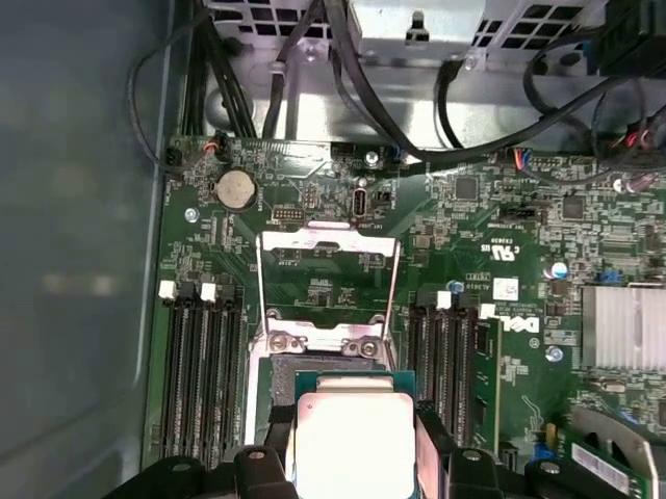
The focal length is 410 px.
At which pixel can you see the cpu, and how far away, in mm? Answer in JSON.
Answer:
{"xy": [354, 442], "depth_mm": 145}

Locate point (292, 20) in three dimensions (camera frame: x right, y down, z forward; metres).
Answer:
(-0.020, -0.126, 0.221)

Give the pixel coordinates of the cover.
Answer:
[330,242]

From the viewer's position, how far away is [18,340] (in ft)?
0.414

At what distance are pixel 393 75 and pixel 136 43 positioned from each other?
0.138 meters

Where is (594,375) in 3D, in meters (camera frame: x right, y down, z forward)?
(0.138, 0.064, 0.214)

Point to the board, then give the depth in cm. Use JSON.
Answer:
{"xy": [479, 230], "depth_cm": 22.0}

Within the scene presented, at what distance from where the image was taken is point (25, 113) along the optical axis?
0.122 metres

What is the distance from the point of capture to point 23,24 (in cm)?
11.9

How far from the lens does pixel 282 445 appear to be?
0.118m

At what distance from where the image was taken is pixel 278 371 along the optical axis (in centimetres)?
21.0

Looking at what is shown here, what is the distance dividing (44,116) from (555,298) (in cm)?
23.7

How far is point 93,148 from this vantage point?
0.523 ft

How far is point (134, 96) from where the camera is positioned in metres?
0.186

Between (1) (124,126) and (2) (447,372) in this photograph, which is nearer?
(1) (124,126)

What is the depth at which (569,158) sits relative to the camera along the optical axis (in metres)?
0.223

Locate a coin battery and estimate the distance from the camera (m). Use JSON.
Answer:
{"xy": [236, 189], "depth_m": 0.216}

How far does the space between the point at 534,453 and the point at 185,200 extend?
0.741ft

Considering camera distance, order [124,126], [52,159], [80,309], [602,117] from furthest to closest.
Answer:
[602,117] > [124,126] > [80,309] > [52,159]

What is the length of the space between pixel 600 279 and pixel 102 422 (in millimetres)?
252

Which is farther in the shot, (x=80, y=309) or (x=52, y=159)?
(x=80, y=309)
